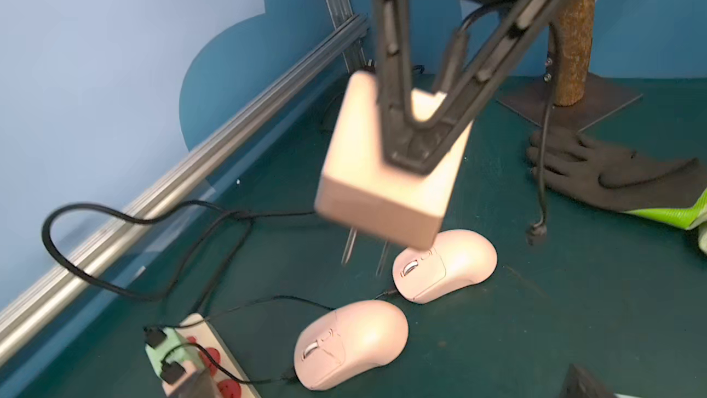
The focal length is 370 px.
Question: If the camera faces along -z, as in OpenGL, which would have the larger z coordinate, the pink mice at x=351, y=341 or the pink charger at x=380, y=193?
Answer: the pink charger

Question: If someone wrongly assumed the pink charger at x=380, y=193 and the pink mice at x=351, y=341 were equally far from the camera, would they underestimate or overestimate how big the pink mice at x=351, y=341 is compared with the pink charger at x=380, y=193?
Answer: underestimate

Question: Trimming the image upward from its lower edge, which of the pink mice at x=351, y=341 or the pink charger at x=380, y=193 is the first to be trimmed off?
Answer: the pink mice

